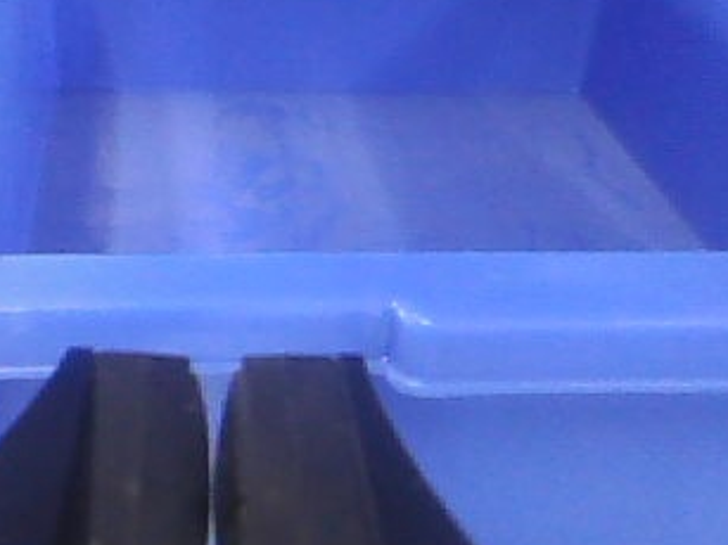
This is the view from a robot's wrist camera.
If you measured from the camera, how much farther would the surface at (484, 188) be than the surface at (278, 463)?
Approx. 49.7 centimeters

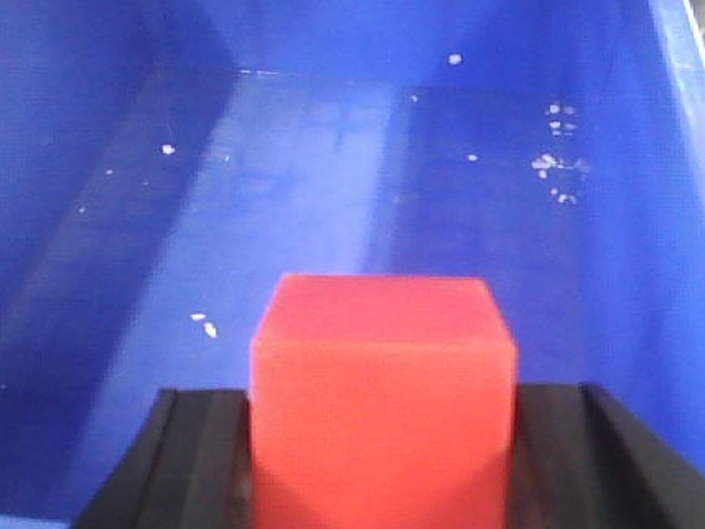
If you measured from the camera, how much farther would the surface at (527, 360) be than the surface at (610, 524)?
Approx. 33.9 centimeters

